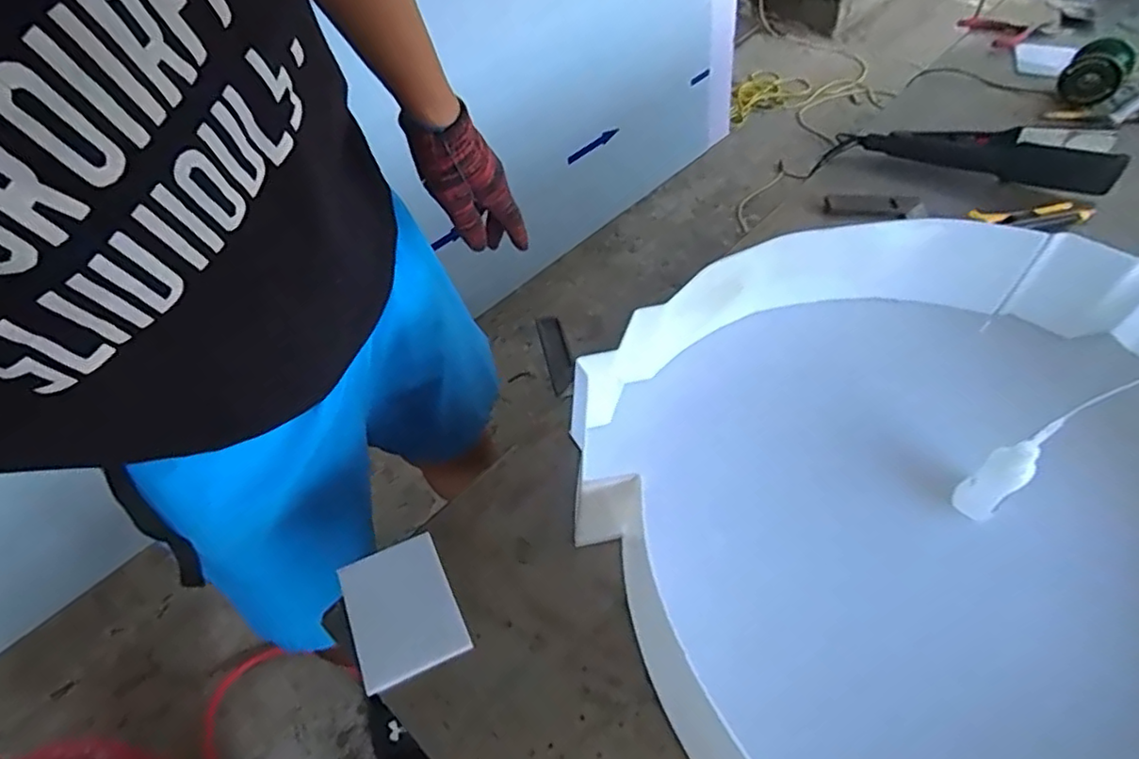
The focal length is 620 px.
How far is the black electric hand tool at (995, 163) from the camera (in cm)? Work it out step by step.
Opposite edges: (867, 134), (1112, 188)
True span parallel to the image plane ≈ 32.6 cm
Apparent span = √((1112 - 867)² + (188 - 134)²) = 251 px
Distance from the camera = focal length · true span / apparent span = 620 · 32.6 / 251 = 80.5 cm
